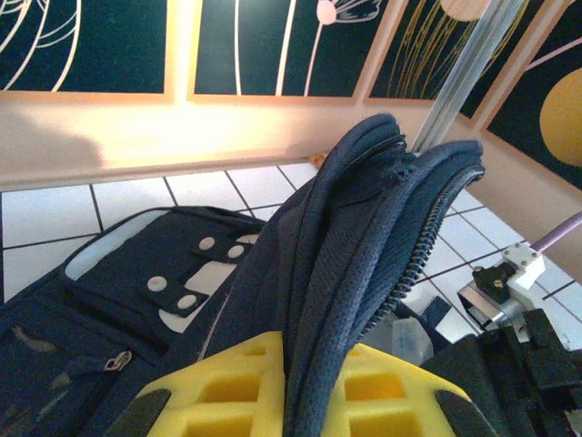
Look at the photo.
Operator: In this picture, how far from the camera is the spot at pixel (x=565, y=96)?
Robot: 64.7 centimeters.
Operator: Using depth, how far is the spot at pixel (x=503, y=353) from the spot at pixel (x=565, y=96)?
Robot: 66.2 centimeters.
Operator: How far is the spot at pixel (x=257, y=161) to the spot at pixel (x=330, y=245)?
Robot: 58.2 centimeters.
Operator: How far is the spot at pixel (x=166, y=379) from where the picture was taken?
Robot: 6.8 centimeters.
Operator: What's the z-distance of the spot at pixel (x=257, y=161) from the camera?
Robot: 64.5 centimeters.
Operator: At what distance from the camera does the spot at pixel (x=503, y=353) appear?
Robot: 19.7 centimeters.
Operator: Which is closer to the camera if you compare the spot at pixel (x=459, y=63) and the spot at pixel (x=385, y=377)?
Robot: The spot at pixel (x=385, y=377).
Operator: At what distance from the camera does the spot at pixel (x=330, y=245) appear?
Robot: 7.7 centimeters.
